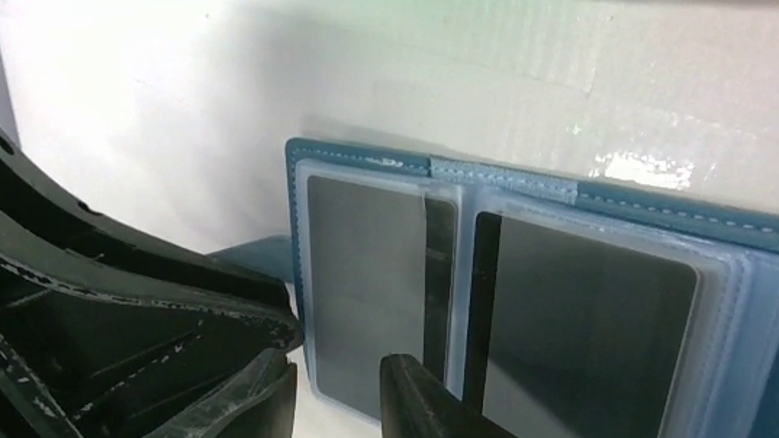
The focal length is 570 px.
### Where is the black card at pixel (576,316) left-right relative to the gripper fingers, and how far? Give it in cm.
Right: 5.5 cm

